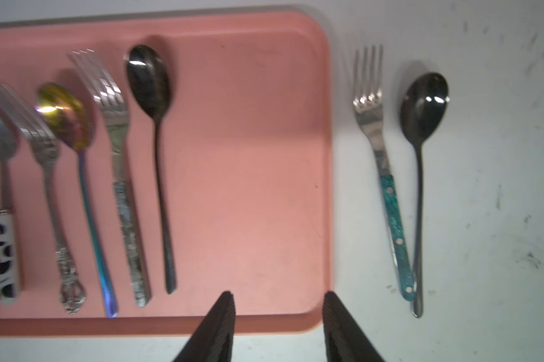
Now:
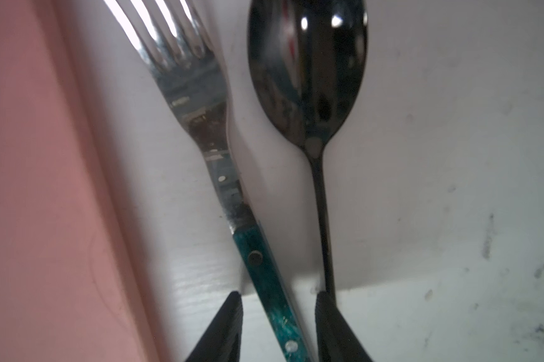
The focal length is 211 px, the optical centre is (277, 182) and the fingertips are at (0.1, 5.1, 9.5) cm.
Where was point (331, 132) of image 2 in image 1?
[426, 136]
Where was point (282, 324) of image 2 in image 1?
[394, 225]
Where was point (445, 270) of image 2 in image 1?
[476, 212]
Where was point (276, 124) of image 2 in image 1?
[404, 133]
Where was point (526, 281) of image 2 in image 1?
[520, 224]
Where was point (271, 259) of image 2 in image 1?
[395, 193]
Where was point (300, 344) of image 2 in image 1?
[403, 242]
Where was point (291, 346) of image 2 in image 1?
[399, 241]
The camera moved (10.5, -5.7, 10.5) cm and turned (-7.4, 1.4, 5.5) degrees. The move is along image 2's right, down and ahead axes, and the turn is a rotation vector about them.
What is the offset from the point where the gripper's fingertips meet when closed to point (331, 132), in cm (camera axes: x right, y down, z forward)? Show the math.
Same point in image 1: (426, 136)
Lens distortion: small
Corrected for the turn = (426, 136) rotated by (7.4, -1.4, -5.5) degrees = (418, 93)
Parallax in x = 418 − 331 = 87 px
Pixels from centre = 418 − 277 = 141 px
Depth = (focal length × move right − pixels from centre × move ahead) ÷ parallax = (211 × 10.5 − 141 × 10.5) ÷ 87 = (2215.5 − 1480.5) ÷ 87 = 735 ÷ 87 = 8.4 cm
Right of the camera = (x − centre x) × depth ÷ focal length = (331 − 277) × 8.4 ÷ 211 = 2.1 cm
Down from the camera = (y − centre y) × depth ÷ focal length = (132 − 182) × 8.4 ÷ 211 = -2.0 cm
Offset = (right, down, depth) − fingertips = (2.1, -2.0, 8.4) − (0.1, 5.1, 9.5) = (2.0, -7.1, -1.1) cm
Would closing now pinch that exact spot? no
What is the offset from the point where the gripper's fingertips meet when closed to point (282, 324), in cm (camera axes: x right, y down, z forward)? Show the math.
Same point in image 1: (394, 225)
Lens distortion: small
Corrected for the turn = (394, 225) rotated by (7.4, -1.4, -5.5) degrees = (388, 186)
Parallax in y = 186 − 324 = -138 px
Pixels from centre = 186 − 182 = 4 px
Depth = (focal length × move down − pixels from centre × move ahead) ÷ parallax = (211 × (-5.7) − 4 × 10.5) ÷ (-138) = (-1202.7 − 42) ÷ (-138) = -1244.7 ÷ (-138) = 9.0 cm
Right of the camera ≈ 0.2 cm
Down from the camera ≈ 5.6 cm
Offset = (right, down, depth) − fingertips = (0.2, 5.6, 9.0) − (0.1, 5.1, 9.5) = (0.1, 0.5, -0.5) cm
Would closing now pinch that exact spot? yes
